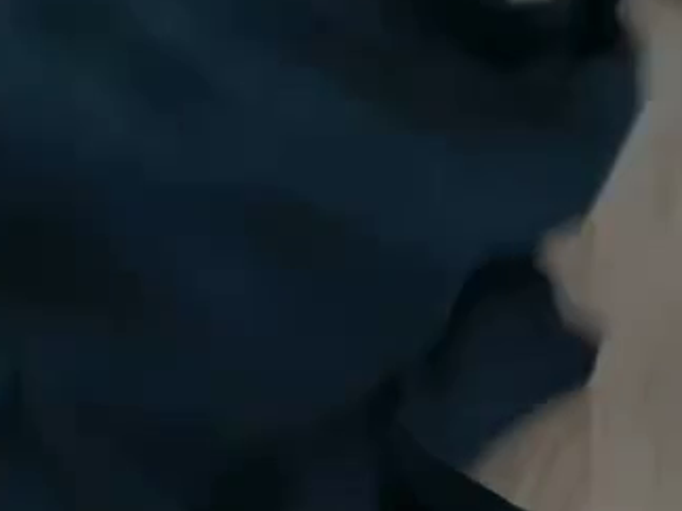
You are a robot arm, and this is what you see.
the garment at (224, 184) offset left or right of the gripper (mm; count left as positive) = 35
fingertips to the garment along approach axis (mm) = 187
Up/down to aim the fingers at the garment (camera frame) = up
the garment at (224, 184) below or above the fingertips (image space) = above
